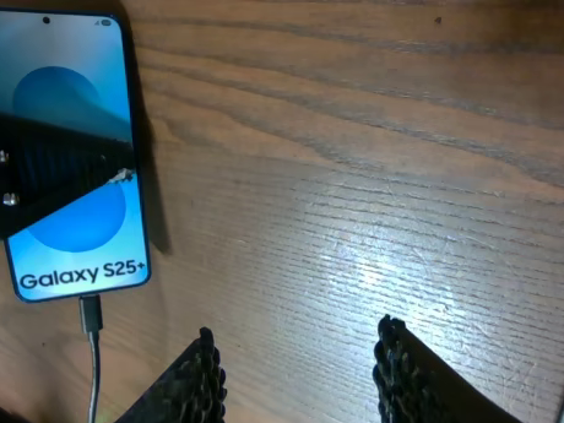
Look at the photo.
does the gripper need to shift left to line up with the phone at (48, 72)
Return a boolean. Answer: true
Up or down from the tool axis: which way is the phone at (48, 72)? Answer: up
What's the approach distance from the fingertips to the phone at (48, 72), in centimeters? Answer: about 15.2 cm
